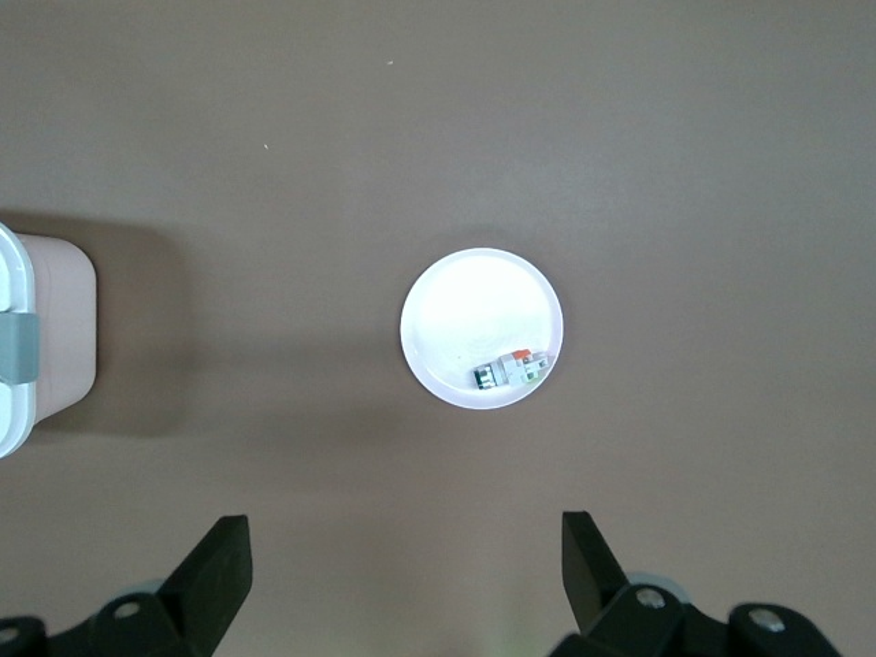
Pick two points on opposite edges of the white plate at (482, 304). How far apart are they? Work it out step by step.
Physical size: about 18.4 cm
Edges: (481, 248), (481, 408)
Apparent size = 408 - 248 = 160 px
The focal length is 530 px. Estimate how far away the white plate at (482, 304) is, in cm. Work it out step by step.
Distance = focal length * physical size / apparent size = 530 * 18.4 / 160 = 61.0 cm
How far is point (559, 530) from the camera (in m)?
0.653
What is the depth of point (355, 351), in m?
0.628
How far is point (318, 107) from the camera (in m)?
0.591
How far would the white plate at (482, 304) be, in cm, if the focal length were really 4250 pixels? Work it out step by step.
Distance = focal length * physical size / apparent size = 4250 * 18.4 / 160 = 488.8 cm
